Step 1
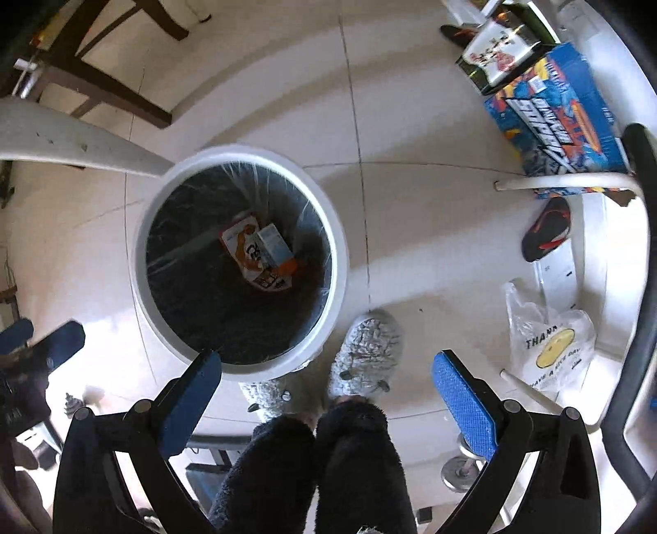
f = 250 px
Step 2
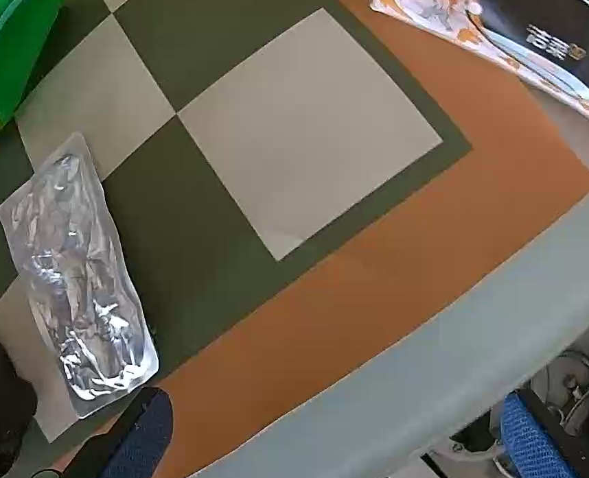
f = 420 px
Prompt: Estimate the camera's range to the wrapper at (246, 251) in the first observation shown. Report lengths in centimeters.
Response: ~42.3 cm.

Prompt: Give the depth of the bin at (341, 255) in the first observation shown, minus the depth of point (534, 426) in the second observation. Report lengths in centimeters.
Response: 13.8 cm.

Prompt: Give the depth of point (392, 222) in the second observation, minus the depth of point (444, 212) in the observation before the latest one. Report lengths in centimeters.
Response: -30.8 cm.

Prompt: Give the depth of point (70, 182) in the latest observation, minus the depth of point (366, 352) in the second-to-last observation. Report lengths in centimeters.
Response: -27.2 cm.

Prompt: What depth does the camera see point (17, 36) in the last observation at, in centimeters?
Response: ~15.6 cm.

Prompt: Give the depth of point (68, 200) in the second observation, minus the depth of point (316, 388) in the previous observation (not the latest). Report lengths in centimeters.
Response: -34.2 cm.

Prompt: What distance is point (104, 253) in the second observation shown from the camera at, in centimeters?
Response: ~17.4 cm.

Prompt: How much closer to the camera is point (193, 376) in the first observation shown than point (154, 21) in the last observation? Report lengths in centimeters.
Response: 10.1 cm.

